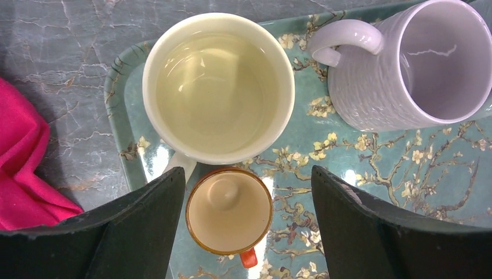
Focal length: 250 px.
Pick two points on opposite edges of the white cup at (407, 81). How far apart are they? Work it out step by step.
Physical span ~ 8.6 cm
Endpoints: (393, 15), (418, 127)
Span in pixels = sqrt((418 - 393)**2 + (127 - 15)**2) = 115 px
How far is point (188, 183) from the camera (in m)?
0.23
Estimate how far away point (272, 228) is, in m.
0.25
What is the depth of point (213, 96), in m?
0.22
